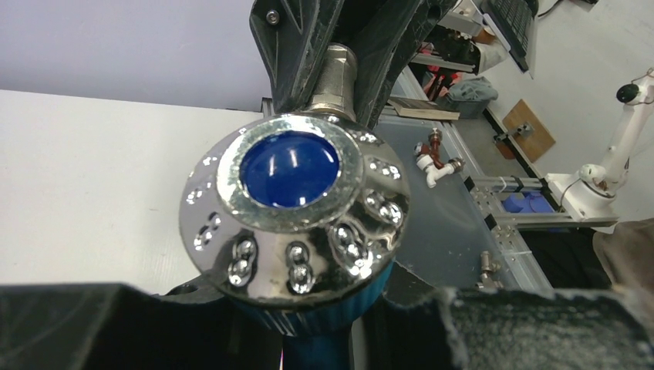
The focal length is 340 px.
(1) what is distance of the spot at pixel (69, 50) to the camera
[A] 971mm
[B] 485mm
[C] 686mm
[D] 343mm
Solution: C
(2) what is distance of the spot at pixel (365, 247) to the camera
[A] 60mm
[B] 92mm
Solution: A
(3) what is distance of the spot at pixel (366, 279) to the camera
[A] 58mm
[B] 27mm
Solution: A
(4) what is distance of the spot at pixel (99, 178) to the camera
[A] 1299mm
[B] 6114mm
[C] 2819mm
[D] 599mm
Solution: D
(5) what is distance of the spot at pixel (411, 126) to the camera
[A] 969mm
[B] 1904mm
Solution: A
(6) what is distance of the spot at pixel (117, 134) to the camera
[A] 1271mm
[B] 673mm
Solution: B
